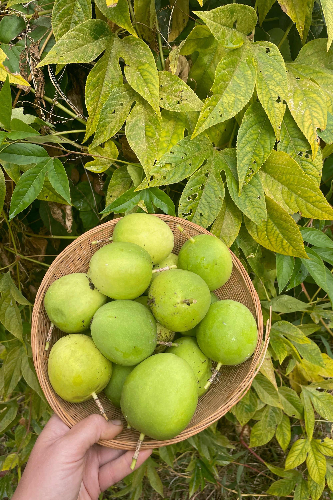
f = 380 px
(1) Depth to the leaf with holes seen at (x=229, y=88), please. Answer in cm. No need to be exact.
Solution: ~43 centimeters.
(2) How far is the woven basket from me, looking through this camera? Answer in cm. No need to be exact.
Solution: ~47 centimeters.
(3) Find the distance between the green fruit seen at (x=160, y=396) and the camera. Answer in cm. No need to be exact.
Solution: ~37 centimeters.
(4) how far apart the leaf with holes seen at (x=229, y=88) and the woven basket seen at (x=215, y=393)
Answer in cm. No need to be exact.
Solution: ~36 centimeters.
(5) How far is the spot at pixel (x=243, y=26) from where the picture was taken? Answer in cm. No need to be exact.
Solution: ~44 centimeters.
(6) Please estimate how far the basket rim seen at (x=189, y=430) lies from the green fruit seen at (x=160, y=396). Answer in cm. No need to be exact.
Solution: ~8 centimeters.
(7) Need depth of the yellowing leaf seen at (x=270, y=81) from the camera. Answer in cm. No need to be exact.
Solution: ~43 centimeters.
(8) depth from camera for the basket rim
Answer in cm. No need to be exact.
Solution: ~41 centimeters.
